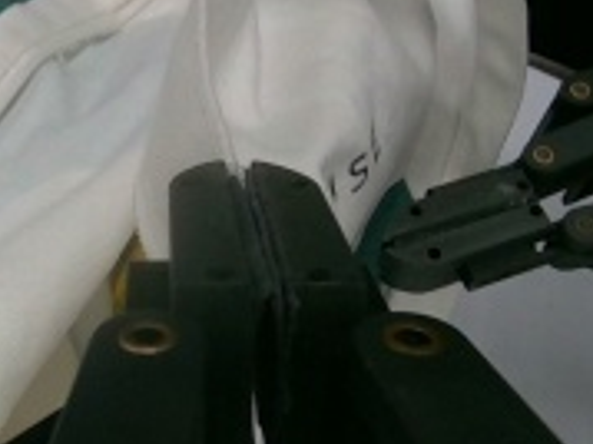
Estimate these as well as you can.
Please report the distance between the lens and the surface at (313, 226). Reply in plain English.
Relative to the camera, the surface at (313, 226) sits at a depth of 91 mm.
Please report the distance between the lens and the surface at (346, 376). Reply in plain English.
Relative to the camera, the surface at (346, 376) sits at a depth of 75 mm.
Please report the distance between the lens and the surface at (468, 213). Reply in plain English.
Relative to the camera, the surface at (468, 213) sits at a depth of 195 mm.
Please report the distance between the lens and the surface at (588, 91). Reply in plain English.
Relative to the camera, the surface at (588, 91) sits at a depth of 201 mm.
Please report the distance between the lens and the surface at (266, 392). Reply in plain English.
Relative to the camera, the surface at (266, 392) sits at a depth of 86 mm.
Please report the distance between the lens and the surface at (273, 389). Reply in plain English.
Relative to the camera, the surface at (273, 389) sits at a depth of 85 mm.
